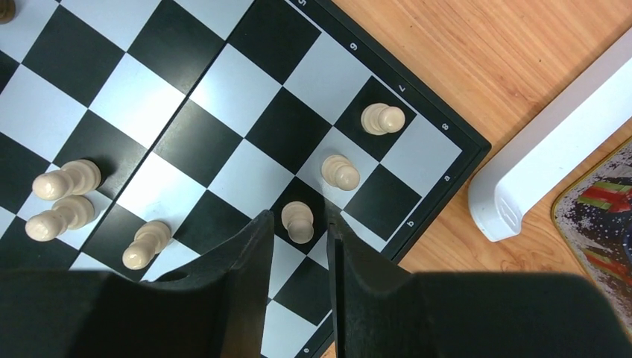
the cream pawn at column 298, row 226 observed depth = 14 cm
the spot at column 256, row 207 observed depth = 17 cm
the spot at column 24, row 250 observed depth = 16 cm
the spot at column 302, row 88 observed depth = 16 cm
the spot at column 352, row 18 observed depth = 17 cm
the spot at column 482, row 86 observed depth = 18 cm
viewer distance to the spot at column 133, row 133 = 15 cm
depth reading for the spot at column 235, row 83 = 15 cm
